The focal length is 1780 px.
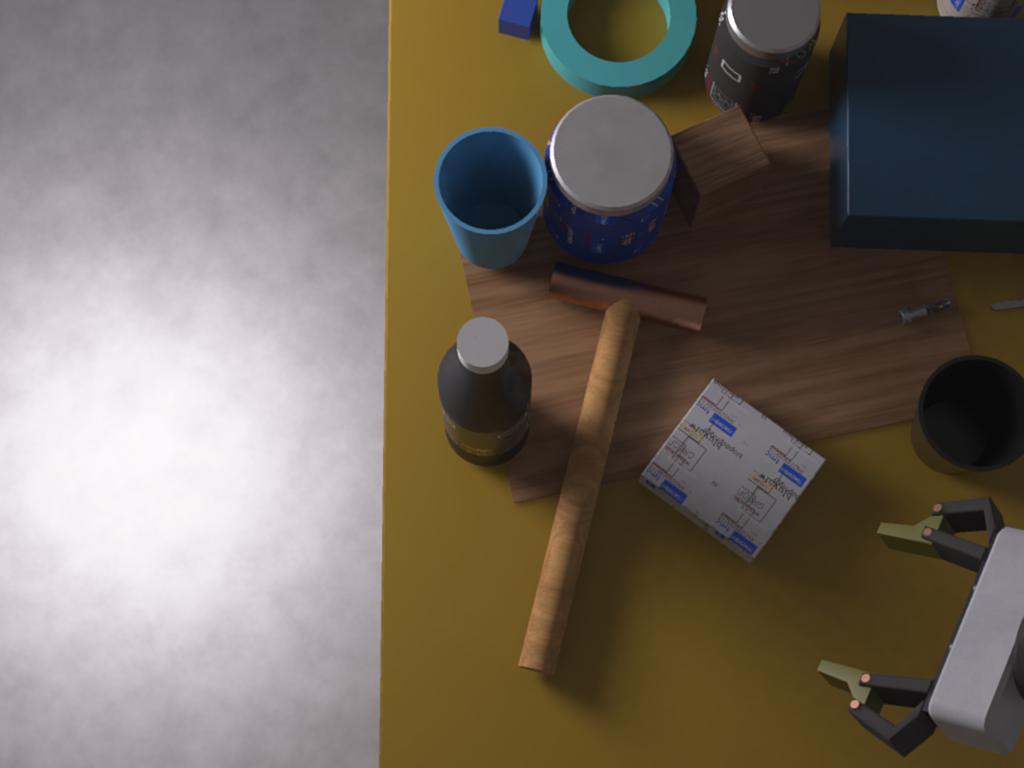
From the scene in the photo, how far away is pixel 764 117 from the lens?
129.9 centimetres

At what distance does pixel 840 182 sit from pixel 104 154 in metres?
1.24

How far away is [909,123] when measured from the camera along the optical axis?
1.24 m

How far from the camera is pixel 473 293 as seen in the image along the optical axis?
128.2cm

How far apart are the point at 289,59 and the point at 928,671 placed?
133.6cm

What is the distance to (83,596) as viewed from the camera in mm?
2109

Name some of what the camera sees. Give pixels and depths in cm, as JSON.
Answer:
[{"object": "hammer", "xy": [593, 434], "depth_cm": 123.2}, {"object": "jar", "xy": [761, 54], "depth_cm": 119.8}]

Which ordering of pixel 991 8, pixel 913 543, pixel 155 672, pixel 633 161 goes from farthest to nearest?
1. pixel 155 672
2. pixel 991 8
3. pixel 633 161
4. pixel 913 543

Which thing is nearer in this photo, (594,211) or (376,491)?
(594,211)

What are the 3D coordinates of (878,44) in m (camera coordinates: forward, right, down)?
(1.250, 0.257, -0.238)

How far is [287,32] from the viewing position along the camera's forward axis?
2275 mm

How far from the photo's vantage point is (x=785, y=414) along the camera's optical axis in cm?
126.2

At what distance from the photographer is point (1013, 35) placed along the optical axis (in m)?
1.25

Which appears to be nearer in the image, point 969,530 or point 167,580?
point 969,530

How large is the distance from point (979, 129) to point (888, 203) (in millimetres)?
85

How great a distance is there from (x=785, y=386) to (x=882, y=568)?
5.67 inches

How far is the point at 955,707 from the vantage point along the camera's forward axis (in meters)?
0.88

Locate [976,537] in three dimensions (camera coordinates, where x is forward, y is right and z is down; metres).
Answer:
(1.244, 0.324, 0.107)
